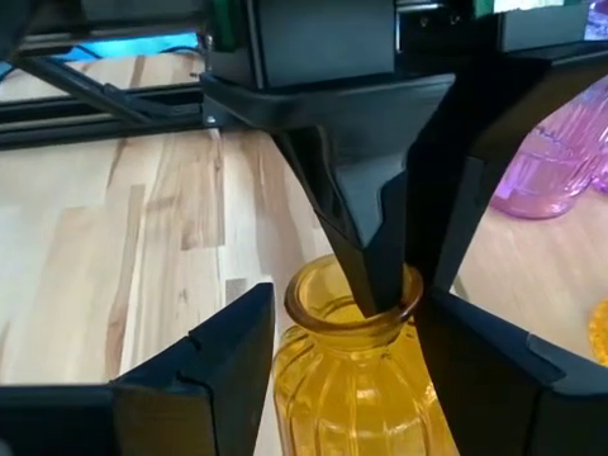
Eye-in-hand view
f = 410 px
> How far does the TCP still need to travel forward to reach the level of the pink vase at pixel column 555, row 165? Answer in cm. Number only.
11.2
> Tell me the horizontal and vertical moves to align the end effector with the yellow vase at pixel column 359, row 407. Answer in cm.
right: 0.0 / down: 1.9
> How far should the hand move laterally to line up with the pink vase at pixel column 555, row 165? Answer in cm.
right: 11.2
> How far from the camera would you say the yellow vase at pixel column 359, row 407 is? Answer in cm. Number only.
9.8
